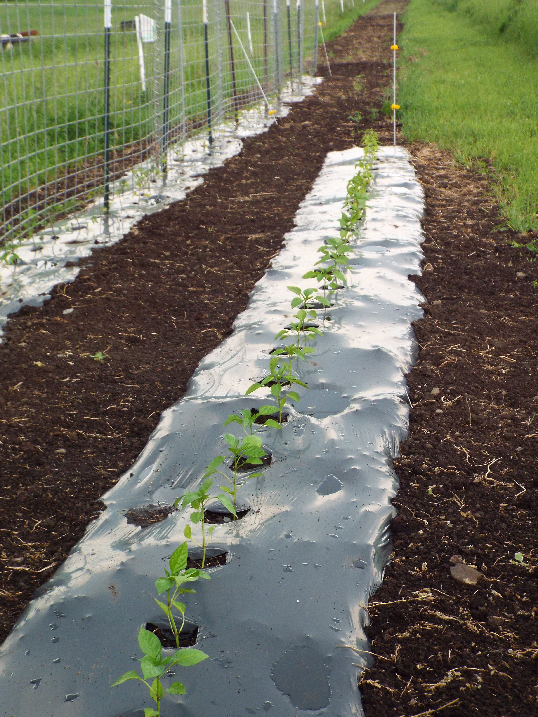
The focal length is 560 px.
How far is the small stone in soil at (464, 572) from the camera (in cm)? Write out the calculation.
Opposite edges: (450, 566), (477, 582)
Real size ~ 8.4 cm
Size in the image = sqrt((477 - 450)**2 + (582 - 566)**2) = 31 px
Distance from the camera = focal length * real size / size in the image = 560 * 8.4 / 31 = 151.7 cm
